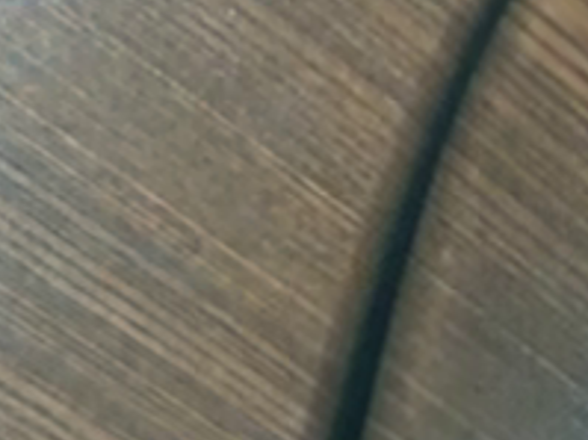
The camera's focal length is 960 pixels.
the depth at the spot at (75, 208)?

~0.143 m

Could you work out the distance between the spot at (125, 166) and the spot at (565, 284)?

~0.070 m

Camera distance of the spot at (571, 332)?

~0.152 m

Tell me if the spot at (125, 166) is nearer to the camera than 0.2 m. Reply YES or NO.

YES

